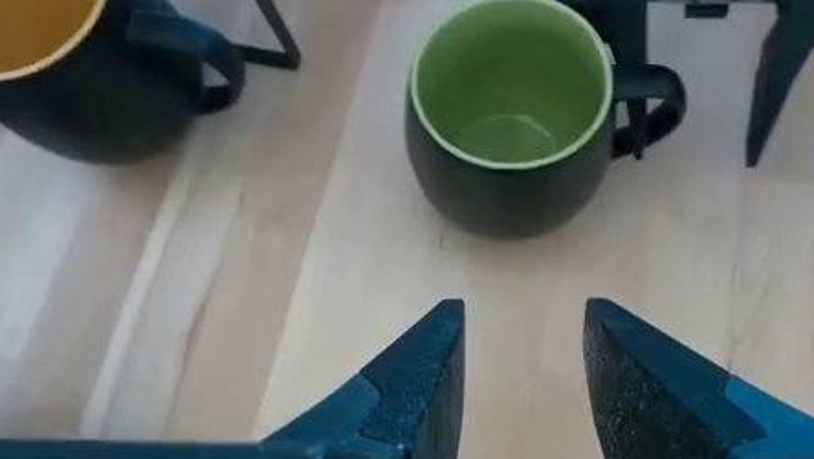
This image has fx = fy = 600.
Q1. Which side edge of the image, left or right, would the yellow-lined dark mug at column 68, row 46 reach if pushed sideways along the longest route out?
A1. Right.

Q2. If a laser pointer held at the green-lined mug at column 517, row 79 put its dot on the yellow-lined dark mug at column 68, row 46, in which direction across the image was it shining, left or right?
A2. Left.

